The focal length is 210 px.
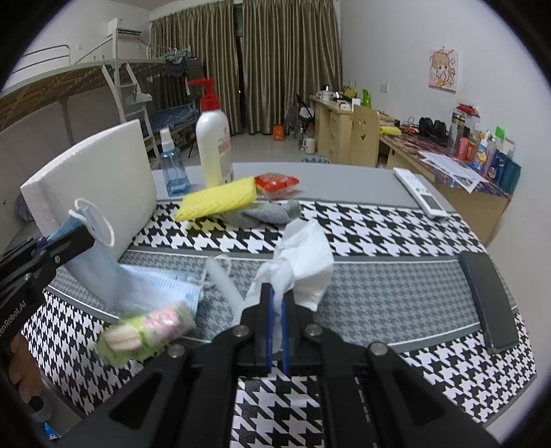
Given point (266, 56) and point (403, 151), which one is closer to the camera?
point (403, 151)

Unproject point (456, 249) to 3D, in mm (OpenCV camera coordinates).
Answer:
(285, 23, 243)

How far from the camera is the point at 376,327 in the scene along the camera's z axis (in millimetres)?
171

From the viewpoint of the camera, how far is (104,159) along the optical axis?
0.591 feet

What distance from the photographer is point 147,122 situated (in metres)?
1.592

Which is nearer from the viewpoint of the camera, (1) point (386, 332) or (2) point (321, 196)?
(1) point (386, 332)

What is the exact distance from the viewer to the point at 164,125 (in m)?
2.499

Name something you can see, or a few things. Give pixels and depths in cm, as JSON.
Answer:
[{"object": "houndstooth tablecloth", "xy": [379, 227], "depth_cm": 28.4}, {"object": "crumpled white tissue", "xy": [303, 258], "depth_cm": 12.1}]

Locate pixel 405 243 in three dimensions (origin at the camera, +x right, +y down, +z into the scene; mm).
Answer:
(182, 13, 257)

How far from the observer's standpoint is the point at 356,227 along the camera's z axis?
0.935ft

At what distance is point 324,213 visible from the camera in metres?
0.311

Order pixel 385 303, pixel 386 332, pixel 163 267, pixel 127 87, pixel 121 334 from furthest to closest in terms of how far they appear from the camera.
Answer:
pixel 127 87 → pixel 163 267 → pixel 385 303 → pixel 386 332 → pixel 121 334

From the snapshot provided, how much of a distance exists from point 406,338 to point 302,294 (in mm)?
136

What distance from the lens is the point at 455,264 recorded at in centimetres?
22.1

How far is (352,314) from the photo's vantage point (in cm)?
18.5

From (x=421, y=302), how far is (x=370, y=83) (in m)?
2.587

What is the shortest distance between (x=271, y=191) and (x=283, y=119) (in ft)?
11.554

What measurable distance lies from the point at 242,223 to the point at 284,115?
356.7 cm
